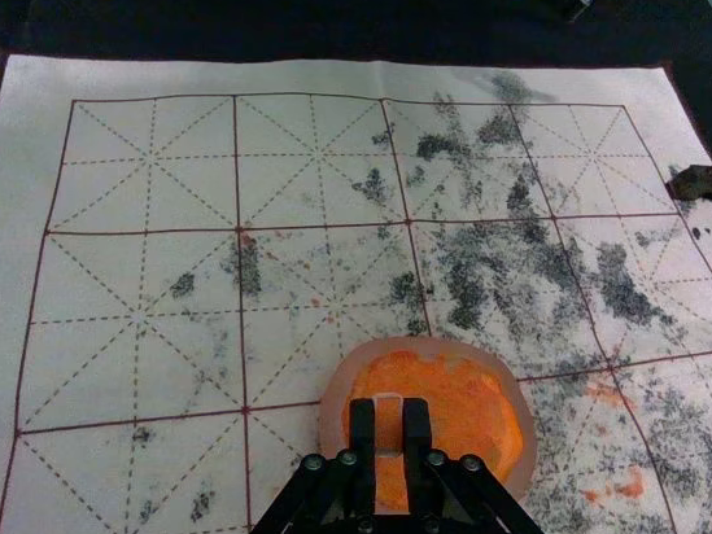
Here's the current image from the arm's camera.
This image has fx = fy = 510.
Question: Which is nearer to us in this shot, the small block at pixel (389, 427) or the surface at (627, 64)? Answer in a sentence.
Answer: Of the two, the small block at pixel (389, 427) and the surface at (627, 64), the one nearest the camera is the small block at pixel (389, 427).

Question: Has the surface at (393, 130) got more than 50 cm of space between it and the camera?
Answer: no

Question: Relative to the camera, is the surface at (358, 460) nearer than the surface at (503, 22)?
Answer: yes

